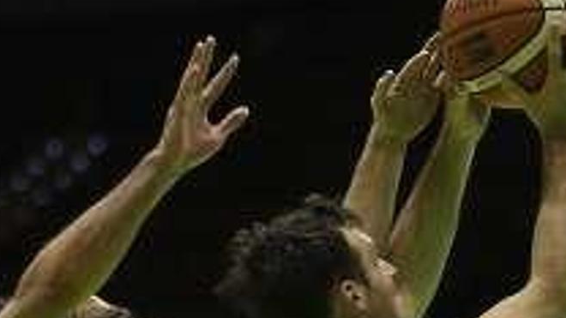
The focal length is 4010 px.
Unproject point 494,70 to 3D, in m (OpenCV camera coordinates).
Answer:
(0.37, -0.15, 7.03)

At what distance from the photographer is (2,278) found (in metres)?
21.5

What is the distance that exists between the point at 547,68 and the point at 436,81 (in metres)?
1.24

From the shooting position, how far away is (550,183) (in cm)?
658

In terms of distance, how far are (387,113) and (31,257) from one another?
13.4 meters

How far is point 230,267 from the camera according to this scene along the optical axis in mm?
7259

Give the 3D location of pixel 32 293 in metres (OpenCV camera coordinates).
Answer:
(-0.34, 0.18, 5.47)

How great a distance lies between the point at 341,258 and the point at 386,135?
121 cm

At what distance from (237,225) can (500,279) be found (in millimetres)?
1453

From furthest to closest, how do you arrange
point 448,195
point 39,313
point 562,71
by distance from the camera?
point 448,195 → point 562,71 → point 39,313

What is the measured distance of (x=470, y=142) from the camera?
7.91m

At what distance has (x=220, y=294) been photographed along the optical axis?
6.99m

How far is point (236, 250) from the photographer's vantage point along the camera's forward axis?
706 cm

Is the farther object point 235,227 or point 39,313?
point 235,227

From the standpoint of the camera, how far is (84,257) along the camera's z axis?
553cm

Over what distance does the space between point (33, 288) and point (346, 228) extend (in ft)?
5.58

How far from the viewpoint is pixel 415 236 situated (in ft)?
26.0

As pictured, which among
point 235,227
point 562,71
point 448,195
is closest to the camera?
point 562,71

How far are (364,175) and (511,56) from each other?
50.3 inches

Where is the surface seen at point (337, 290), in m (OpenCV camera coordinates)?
(0.09, 0.23, 6.89)

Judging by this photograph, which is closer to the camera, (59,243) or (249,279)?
(59,243)

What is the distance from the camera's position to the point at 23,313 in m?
5.46
